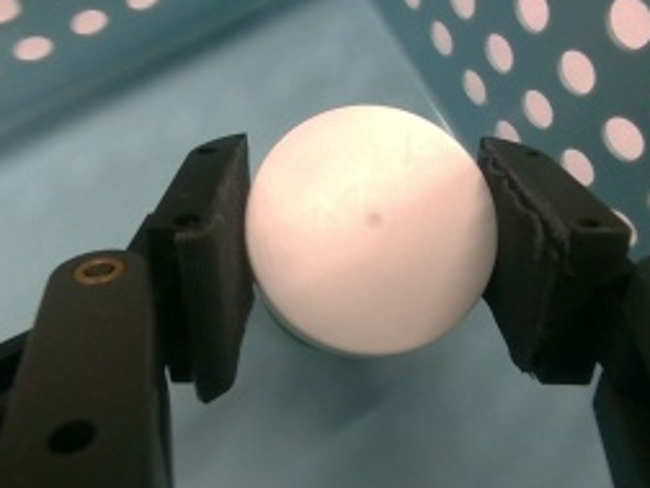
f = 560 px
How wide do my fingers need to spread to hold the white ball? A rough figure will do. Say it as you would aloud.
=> thirty-nine millimetres
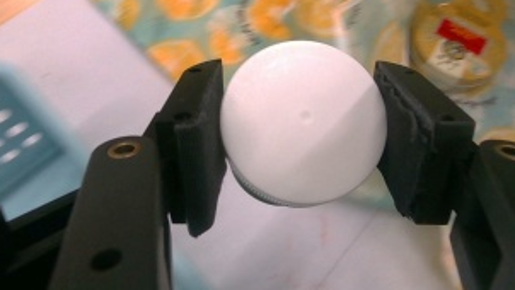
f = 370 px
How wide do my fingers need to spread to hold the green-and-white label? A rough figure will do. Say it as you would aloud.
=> thirty-eight millimetres
